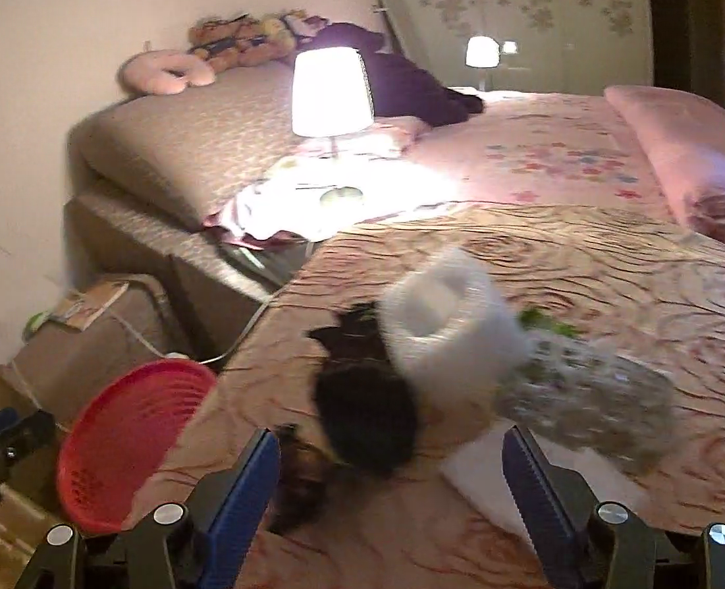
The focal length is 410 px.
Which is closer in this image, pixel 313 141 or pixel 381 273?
pixel 381 273

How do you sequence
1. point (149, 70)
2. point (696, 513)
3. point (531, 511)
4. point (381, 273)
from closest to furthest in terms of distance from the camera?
1. point (531, 511)
2. point (696, 513)
3. point (381, 273)
4. point (149, 70)

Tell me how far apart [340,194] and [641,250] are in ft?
2.43

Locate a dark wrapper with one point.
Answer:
(366, 415)

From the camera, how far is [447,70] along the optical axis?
3.19m

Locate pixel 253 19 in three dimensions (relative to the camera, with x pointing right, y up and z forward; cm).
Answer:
(-49.8, 122.1, 144.4)

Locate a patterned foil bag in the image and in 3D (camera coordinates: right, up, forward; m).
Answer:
(593, 395), at (0.118, -0.050, 0.179)

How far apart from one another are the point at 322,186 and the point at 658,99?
4.607 ft

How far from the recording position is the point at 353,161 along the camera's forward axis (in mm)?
1130

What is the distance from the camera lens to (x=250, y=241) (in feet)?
2.99

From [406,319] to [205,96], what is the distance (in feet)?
4.08

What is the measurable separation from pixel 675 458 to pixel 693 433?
0.02m

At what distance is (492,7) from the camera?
271.7 centimetres

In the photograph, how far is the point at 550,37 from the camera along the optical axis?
2.67 metres

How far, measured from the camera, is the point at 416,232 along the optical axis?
39.5 cm

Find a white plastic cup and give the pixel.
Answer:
[448,323]

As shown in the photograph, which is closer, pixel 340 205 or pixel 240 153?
pixel 340 205

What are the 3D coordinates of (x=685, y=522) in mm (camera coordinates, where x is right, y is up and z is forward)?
(156, -107, 126)

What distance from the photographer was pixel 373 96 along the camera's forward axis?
4.701ft

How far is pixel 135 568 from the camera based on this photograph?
51 mm
